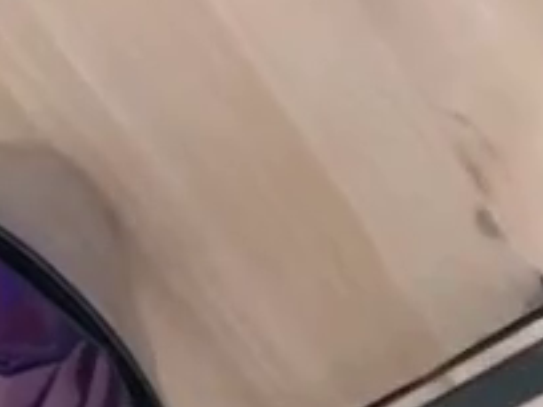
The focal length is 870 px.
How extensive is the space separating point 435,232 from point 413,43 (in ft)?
0.52

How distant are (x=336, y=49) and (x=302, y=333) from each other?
0.242 feet

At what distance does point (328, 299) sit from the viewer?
0.764 feet

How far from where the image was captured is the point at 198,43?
0.757 feet

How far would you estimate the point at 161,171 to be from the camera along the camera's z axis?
23.4 centimetres

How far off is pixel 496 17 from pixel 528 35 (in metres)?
0.01

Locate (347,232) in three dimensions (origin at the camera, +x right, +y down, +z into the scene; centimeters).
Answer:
(1.9, 0.8, 23.1)

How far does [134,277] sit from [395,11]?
0.18 metres

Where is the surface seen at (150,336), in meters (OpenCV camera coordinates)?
(-0.034, 0.037, 0.237)

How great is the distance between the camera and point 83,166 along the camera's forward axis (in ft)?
0.77

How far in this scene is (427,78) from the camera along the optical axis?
0.37 meters

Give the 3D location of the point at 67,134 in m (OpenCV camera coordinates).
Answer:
(-0.056, -0.019, 0.236)

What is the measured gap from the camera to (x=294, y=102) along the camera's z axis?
0.755 ft

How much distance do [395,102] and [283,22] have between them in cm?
3.4

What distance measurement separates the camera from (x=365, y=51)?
228mm

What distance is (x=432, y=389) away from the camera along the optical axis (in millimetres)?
217

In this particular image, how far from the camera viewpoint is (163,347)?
238 mm
